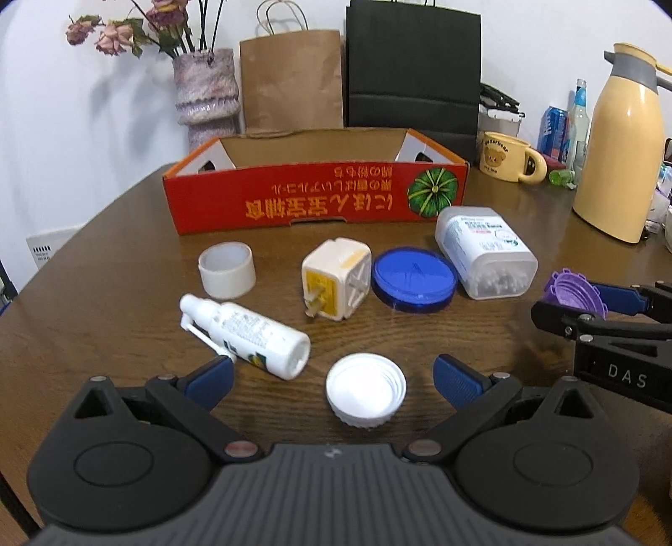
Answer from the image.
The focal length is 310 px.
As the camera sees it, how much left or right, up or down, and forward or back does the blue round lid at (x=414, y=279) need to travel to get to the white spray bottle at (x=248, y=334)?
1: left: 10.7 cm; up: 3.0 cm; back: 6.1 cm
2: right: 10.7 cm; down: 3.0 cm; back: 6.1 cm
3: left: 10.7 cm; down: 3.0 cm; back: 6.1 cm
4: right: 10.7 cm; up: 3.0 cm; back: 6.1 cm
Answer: 3
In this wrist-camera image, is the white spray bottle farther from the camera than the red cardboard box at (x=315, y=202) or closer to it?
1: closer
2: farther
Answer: 1
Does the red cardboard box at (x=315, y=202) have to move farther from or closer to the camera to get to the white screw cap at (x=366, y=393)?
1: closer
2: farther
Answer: 1
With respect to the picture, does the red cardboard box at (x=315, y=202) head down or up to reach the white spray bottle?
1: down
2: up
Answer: 1
